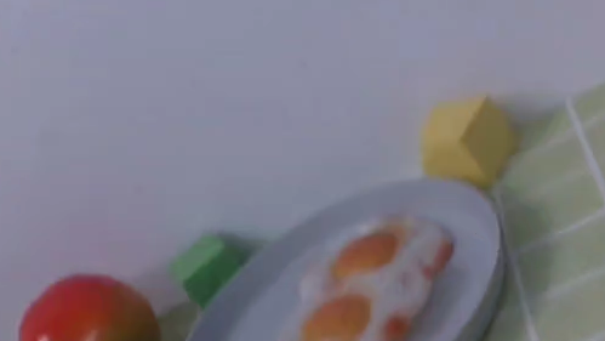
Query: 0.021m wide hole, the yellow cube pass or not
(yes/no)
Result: no
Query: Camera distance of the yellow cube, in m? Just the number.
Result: 0.556
